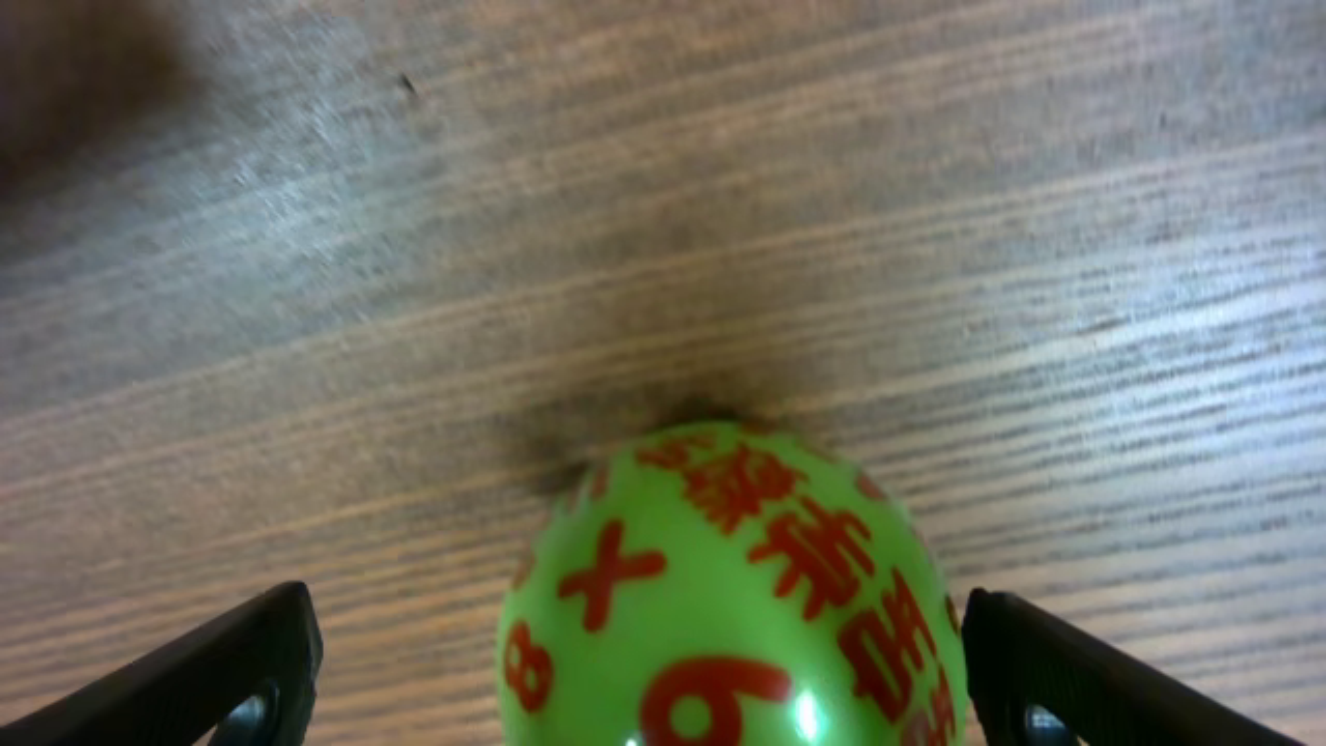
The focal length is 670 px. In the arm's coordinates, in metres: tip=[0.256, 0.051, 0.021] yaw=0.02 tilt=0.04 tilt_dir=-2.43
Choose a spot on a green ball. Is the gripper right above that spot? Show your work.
Green ball: at (730, 618)
Going straight down, the gripper lands at: (662, 476)
Gap right in the picture ≈ 0.008 m
Gap up in the picture ≈ 0.019 m, after correcting for the viewing angle (in raw pixels, the point is below the landing spot)
Picture right, in the arm's axes = (cos(yaw), sin(yaw)) = (cos(0.02), sin(0.02)) = (1.000, 0.020)
Picture up, in the arm's axes = (-sin(yaw), cos(yaw)) = (-0.020, 1.000)
Move = gap right * picture right + gap up * picture up = 0.008 * (1.000, 0.020) + 0.019 * (-0.020, 1.000) = (0.008, 0.019) m
New position = tip + move = (0.256, 0.051) + (0.008, 0.019) = (0.264, 0.070) m
Distance to move = sqrt(0.008^2 + 0.019^2) = 0.021 m
Lined up (within 0.02 m)? 0.021 >= 0.02, so no
